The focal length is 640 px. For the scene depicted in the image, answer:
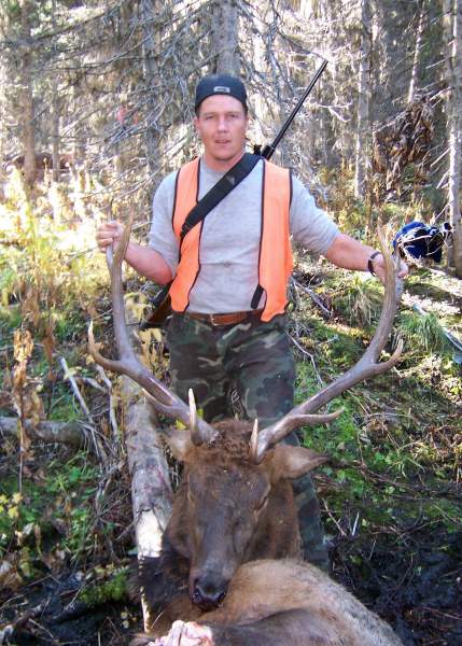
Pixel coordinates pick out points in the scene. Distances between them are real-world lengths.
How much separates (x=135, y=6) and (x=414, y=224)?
5255 mm

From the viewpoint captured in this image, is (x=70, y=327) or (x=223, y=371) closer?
(x=223, y=371)

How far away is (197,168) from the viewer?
4332 millimetres

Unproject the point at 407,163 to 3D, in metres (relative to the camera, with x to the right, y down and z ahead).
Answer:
(3.66, -3.32, 13.31)

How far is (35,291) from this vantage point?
672cm

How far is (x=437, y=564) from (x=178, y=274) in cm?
295

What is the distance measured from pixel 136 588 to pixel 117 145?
6.04 meters

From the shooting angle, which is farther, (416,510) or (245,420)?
(416,510)

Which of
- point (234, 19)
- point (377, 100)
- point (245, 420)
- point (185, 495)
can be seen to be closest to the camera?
point (185, 495)

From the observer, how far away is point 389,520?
5.30 m

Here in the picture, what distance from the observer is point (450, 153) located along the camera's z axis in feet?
33.0

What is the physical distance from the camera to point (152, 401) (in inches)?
148

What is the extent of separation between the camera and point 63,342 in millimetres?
6992

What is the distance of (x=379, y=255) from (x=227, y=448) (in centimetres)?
163

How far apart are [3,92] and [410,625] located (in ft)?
63.6

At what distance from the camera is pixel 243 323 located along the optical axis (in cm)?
433

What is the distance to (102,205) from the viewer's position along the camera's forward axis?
29.5 ft

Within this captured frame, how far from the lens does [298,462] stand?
3705mm

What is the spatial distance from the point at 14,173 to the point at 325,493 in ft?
19.1

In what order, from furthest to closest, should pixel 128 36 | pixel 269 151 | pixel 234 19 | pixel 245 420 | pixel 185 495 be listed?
pixel 128 36, pixel 234 19, pixel 269 151, pixel 245 420, pixel 185 495

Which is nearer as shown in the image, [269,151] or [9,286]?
[269,151]

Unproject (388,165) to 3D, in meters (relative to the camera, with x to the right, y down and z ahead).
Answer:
(3.30, -3.31, 13.46)

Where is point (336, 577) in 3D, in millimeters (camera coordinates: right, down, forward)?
(770, 1859, 4688)
